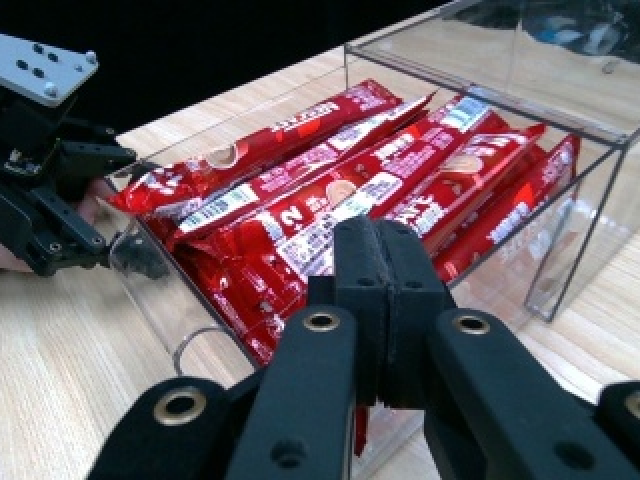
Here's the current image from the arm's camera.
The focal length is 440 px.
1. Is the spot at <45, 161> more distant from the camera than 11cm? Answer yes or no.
Yes.
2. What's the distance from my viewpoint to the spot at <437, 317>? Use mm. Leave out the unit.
78
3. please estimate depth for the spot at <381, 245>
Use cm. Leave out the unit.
9.9
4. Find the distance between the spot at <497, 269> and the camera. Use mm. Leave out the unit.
150
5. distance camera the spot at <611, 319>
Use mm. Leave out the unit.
225
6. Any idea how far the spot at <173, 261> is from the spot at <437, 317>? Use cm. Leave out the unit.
10.4
